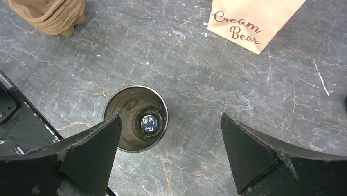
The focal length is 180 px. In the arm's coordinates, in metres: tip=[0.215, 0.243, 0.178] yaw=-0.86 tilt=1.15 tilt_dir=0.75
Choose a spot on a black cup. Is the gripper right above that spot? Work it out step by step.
Black cup: at (136, 118)
Spot straight below the gripper: (180, 132)
Offset right in the picture ≈ -0.074 m
Offset up in the picture ≈ 0.021 m
Picture right, in the arm's axes = (cos(yaw), sin(yaw)) = (cos(-0.86), sin(-0.86)) = (0.652, -0.758)
Picture up, in the arm's axes = (-sin(yaw), cos(yaw)) = (0.758, 0.652)
Move = offset right * picture right + offset up * picture up = -0.074 * (0.652, -0.758) + 0.021 * (0.758, 0.652) = (-0.032, 0.070) m
New position = tip + move = (0.215, 0.243) + (-0.032, 0.070) = (0.183, 0.313) m
Length of the move = sqrt((-0.032)^2 + 0.070^2) = 0.077 m
Lined up (within 0.02 m)? 0.077 >= 0.02, so no
